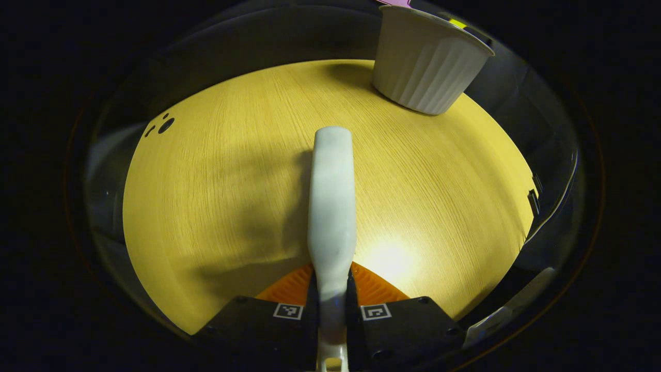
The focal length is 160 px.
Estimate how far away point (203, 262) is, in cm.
12.3
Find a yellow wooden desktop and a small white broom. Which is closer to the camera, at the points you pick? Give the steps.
Yellow wooden desktop: pixel (217, 181), depth ~ 15.7 cm
Small white broom: pixel (331, 196), depth ~ 11.4 cm
Depths: 11.4 < 15.7
Closer to the camera: small white broom
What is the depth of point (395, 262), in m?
0.14
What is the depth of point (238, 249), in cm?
13.6
